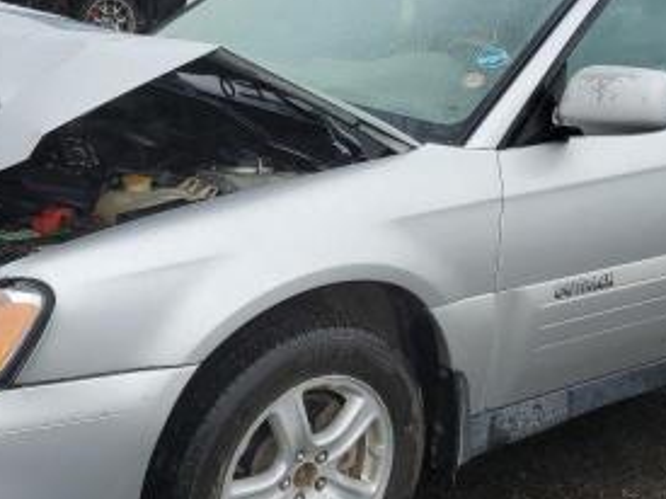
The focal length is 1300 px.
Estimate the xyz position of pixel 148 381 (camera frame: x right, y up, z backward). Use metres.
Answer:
(-0.37, -0.27, -2.63)

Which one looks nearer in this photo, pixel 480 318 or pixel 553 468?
pixel 480 318

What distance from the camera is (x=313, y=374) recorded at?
290 cm

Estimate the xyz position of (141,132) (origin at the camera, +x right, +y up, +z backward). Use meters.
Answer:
(-0.46, 0.29, -3.18)

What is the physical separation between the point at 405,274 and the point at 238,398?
51 cm

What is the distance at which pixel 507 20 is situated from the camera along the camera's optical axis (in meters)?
3.52

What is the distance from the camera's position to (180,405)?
2736mm

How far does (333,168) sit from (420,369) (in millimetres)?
567

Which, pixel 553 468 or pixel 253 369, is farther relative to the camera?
pixel 553 468

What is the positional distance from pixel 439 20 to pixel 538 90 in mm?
446

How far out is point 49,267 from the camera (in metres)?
2.58

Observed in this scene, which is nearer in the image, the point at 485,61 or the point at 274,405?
the point at 274,405

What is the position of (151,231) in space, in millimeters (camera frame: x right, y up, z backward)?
(-376, 38, -2709)

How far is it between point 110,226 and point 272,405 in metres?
0.53

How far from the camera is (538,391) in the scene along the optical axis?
343 cm

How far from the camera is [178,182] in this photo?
10.2ft

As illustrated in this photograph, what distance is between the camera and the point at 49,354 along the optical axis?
8.30ft

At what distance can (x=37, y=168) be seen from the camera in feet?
10.4

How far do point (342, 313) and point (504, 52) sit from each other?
899mm

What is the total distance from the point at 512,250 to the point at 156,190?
878mm

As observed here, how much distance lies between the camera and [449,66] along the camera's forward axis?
3476 millimetres
